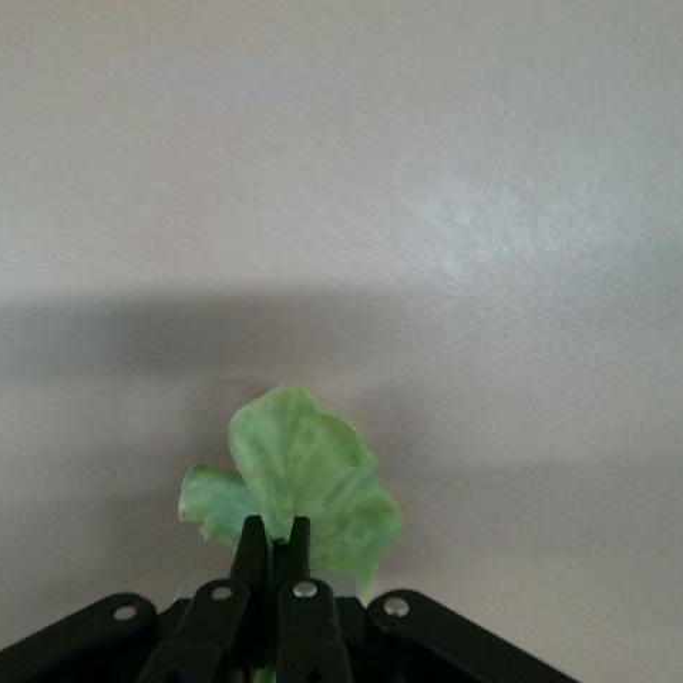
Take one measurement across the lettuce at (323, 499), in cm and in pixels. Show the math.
True size ~ 5.7 cm
Opposite edges: (230, 451), (394, 537)
Size in pixels = sqrt((394 - 230)**2 + (537 - 451)**2) = 185 px
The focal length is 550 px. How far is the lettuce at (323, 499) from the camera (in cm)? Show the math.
Depth = focal length * true size / size in pixels = 550 * 5.7 / 185 = 16.9 cm
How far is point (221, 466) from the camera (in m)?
0.197
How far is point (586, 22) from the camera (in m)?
0.176
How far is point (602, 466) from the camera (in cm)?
19.0
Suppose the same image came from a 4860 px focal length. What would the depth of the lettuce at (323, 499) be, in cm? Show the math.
Depth = focal length * true size / size in pixels = 4860 * 5.7 / 185 = 149.7 cm
